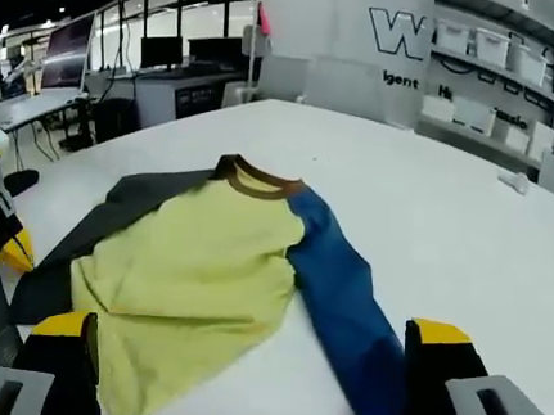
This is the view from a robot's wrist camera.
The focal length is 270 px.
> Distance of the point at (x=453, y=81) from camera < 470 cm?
Yes.
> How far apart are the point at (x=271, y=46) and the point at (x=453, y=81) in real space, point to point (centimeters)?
roughly 182.7 cm
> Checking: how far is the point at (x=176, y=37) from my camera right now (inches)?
The point at (x=176, y=37) sits about 99.5 in away.
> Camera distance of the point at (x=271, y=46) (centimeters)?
Roughly 240.8 cm.
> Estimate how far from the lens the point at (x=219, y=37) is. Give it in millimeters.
3117 mm.
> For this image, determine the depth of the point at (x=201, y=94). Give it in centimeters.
I'd estimate 222.7 cm.
